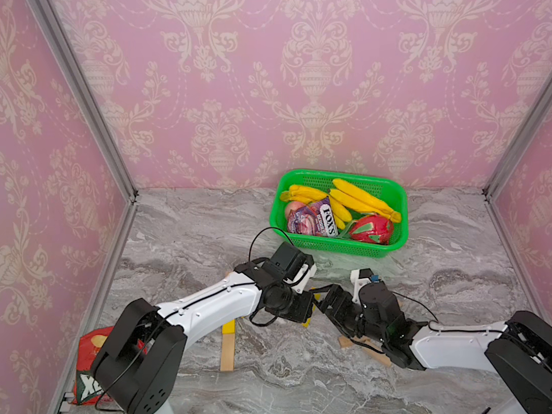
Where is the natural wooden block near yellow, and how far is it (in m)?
(227, 363), 0.873 m
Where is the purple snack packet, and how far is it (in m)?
(317, 218), 1.062 m
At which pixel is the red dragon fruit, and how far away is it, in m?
(371, 228), 1.017 m
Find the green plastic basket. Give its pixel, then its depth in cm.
(393, 191), 113.3 cm
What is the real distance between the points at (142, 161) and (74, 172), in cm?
23.6
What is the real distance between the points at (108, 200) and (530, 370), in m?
1.115
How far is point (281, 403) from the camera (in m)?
0.828
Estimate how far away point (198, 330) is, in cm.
52.2
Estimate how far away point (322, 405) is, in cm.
82.2
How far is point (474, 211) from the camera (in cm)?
118.2
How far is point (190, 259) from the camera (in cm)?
106.4
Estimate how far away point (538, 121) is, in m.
1.016
